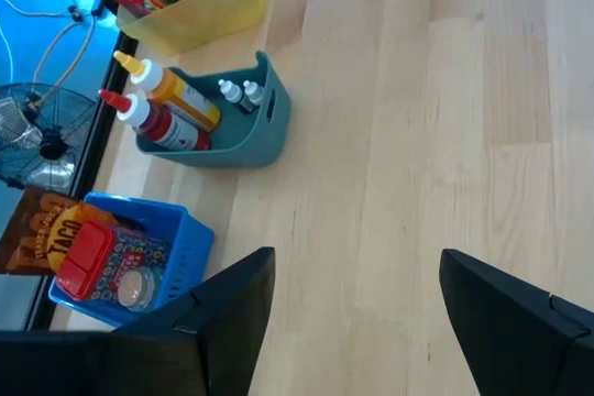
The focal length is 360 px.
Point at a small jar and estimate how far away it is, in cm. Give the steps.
Pixel: (140, 282)
Edges: (132, 311), (144, 267)
Size in pixels = sqrt((144 - 132)^2 + (311 - 267)^2) = 46 px
True size ≈ 3.7 cm
Depth = focal length * true size / size in pixels = 360 * 3.7 / 46 = 29.0 cm
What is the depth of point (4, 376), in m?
0.04
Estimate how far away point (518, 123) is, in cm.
27.5
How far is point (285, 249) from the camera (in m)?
0.33
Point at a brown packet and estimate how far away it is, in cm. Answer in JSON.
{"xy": [50, 216], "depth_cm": 31.7}
